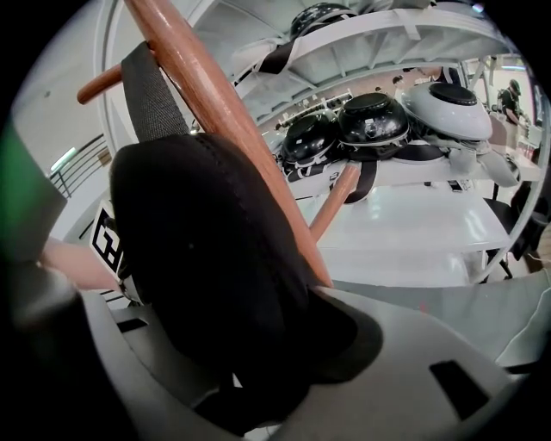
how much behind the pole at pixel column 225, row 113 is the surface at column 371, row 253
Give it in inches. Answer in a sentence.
The surface at column 371, row 253 is 20.0 inches farther back.
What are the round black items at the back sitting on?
They're sitting on a white shelf, next to a rounded white item with a dark top.
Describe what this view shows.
A fisheye wrist view of a black padded item with a strap looped over a peg on a reddish-brown wooden stand, with white shelves of rounded black and white items behind it and a person in the background at right.
